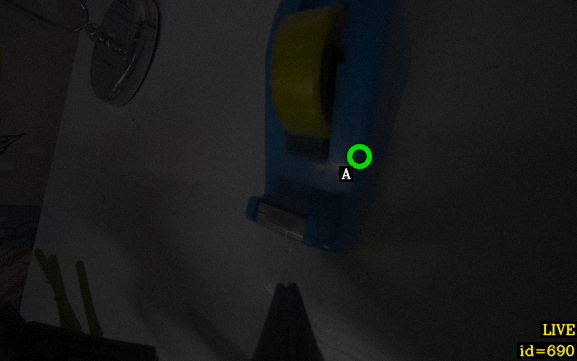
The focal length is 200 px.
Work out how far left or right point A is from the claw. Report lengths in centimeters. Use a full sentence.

Taken left-right from the claw, point A is located 2.8cm to the right.

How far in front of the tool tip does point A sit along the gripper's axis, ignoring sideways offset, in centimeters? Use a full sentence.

Depth-wise, along the approach, point A lies in front of the fingers by 1.4cm.

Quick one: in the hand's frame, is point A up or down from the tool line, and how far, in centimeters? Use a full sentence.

In the tool frame, point A's up/down displacement from the approach line is 5.9cm up.

